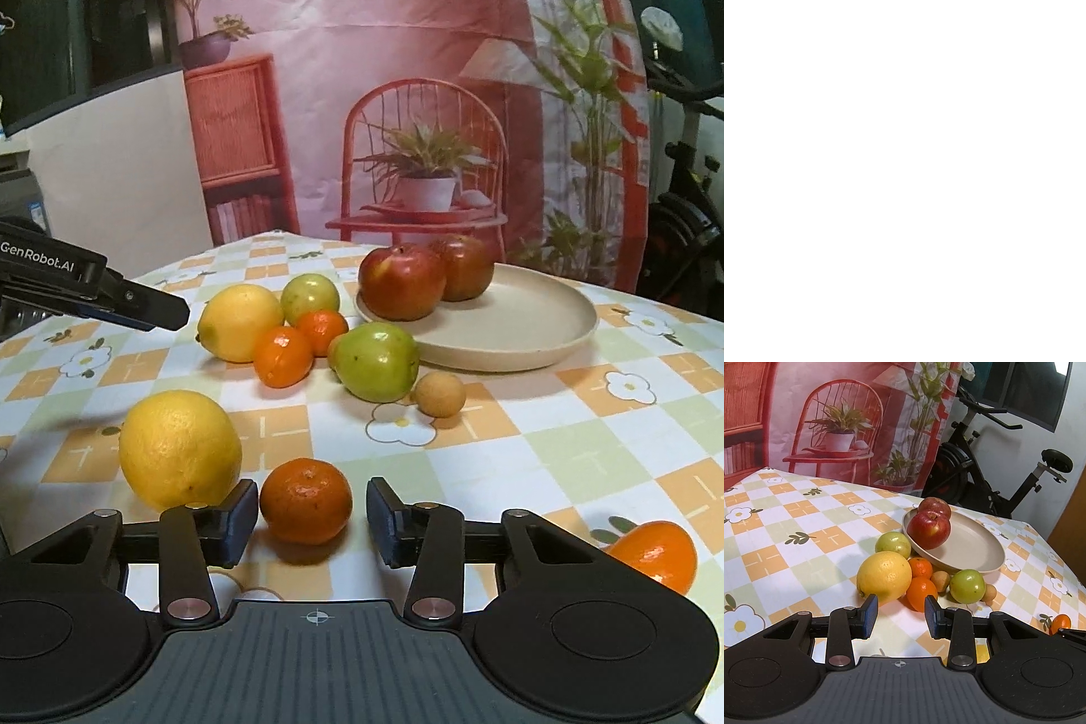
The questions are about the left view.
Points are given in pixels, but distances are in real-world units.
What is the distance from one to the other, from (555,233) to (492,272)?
82.2cm

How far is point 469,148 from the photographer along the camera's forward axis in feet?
2.90

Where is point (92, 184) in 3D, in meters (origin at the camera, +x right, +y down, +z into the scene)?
(-0.837, -0.593, 1.038)

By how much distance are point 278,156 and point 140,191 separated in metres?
0.55

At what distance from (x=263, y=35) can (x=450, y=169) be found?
539mm

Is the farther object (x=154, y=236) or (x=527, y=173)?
(x=154, y=236)

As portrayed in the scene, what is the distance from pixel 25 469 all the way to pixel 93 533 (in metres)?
0.20

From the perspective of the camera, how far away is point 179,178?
108.7 cm

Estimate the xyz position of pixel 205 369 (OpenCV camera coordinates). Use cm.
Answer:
(-11.4, 0.5, 29.0)

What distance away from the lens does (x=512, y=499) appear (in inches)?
6.66

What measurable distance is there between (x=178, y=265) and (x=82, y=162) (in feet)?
2.89

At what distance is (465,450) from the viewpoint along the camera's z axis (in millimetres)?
201

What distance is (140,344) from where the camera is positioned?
0.34 meters

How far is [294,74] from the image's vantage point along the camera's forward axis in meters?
0.76

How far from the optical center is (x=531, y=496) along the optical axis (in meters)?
0.17

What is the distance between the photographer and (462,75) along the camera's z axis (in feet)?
2.59

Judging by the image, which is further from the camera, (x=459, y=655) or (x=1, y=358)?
(x=1, y=358)

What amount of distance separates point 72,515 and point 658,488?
0.29m

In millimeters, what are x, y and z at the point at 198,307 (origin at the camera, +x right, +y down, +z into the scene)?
(-170, -60, 411)

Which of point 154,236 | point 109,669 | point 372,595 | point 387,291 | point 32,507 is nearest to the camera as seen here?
point 109,669

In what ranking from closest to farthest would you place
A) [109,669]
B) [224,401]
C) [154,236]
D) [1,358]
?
[109,669], [224,401], [1,358], [154,236]

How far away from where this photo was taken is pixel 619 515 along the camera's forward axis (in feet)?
0.50

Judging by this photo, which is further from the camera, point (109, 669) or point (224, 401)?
point (224, 401)
